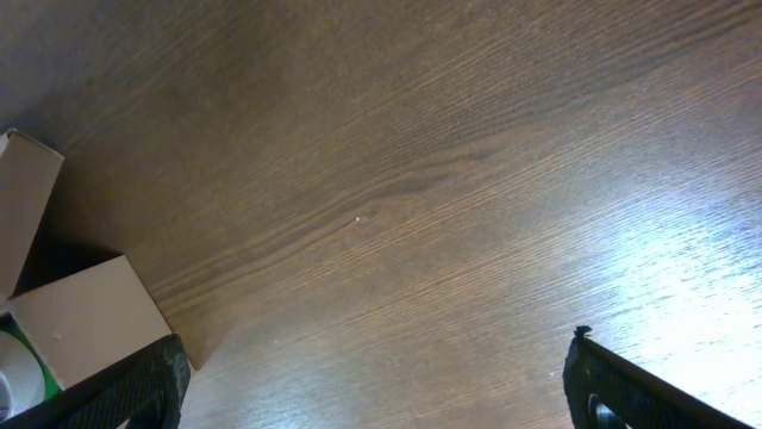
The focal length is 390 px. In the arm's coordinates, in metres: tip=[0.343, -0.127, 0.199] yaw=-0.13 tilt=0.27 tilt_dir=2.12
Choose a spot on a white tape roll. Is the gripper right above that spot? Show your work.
White tape roll: at (22, 381)
Going straight down, the gripper lands at: (425, 200)
Gap right in the image: about -0.334 m
Gap up in the image: about -0.161 m
Image right, in the arm's axes = (cos(yaw), sin(yaw)) = (cos(-0.13), sin(-0.13)) = (0.992, -0.130)
Image up, in the arm's axes = (-sin(yaw), cos(yaw)) = (0.130, 0.992)
Move = gap right * image right + gap up * image up = -0.334 * (0.992, -0.130) + (-0.161) * (0.130, 0.992) = (-0.352, -0.116) m
Goal = tip + move = (0.343, -0.127) + (-0.352, -0.116) = (-0.009, -0.243) m
Distance to move = sqrt((-0.352)^2 + (-0.116)^2) = 0.371 m
Lined up (within 0.02 m)? 0.371 >= 0.02, so no
